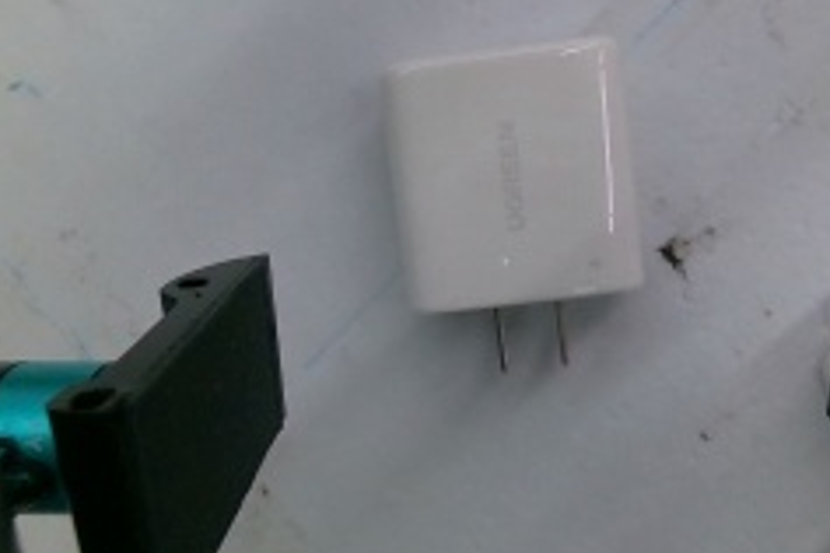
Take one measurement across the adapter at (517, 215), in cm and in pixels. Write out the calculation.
Physical size ≈ 4.7 cm
Edges: (496, 54), (529, 304)
Size in pixels = √((529 − 496)² + (304 − 54)²) = 252 px
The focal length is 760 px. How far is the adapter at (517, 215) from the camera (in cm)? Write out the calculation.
Distance = focal length × physical size ÷ size in pixels = 760 × 4.7 ÷ 252 = 14.2 cm
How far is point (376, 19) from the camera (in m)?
0.17
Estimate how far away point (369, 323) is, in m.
0.17
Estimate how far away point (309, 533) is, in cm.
18.2
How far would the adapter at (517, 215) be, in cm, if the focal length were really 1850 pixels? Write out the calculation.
Distance = focal length × physical size ÷ size in pixels = 1850 × 4.7 ÷ 252 = 34.5 cm
